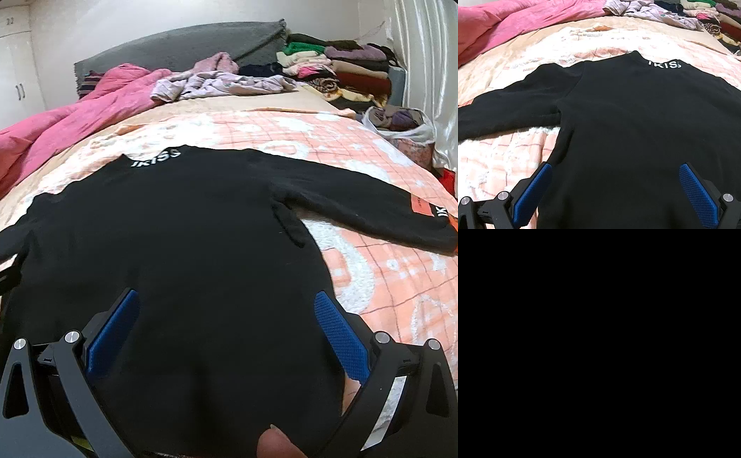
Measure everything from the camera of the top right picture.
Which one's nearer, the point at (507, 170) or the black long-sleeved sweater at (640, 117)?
The point at (507, 170).
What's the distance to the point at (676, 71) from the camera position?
32.2 cm.
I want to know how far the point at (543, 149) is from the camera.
19.2 cm.
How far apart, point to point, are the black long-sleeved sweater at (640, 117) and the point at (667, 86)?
11.1 cm.
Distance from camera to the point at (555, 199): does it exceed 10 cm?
Yes.
